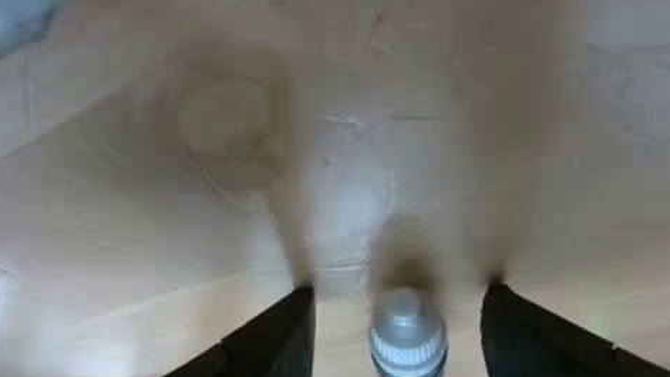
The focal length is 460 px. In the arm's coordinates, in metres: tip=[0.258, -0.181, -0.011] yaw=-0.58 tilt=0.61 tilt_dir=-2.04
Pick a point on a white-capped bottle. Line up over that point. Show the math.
White-capped bottle: pixel (410, 347)
Going straight down, the gripper lands at: (383, 304)
Error right in the picture ~ 0.004 m
Error up in the picture ~ 0.003 m
Picture right, in the arm's axes = (cos(yaw), sin(yaw)) = (cos(-0.58), sin(-0.58)) = (0.836, -0.548)
Picture up, in the arm's axes = (-sin(yaw), cos(yaw)) = (0.548, 0.836)
Move = error right * picture right + error up * picture up = 0.004 * (0.836, -0.548) + 0.003 * (0.548, 0.836) = (0.005, 0.000) m
Target = tip + move = (0.258, -0.181) + (0.005, 0.000) = (0.263, -0.181) m
Distance to move = sqrt(0.005**2 + 0.000**2) = 0.005 m
Lined up to begin with (within 0.02 m)? 0.005 < 0.02, so yes
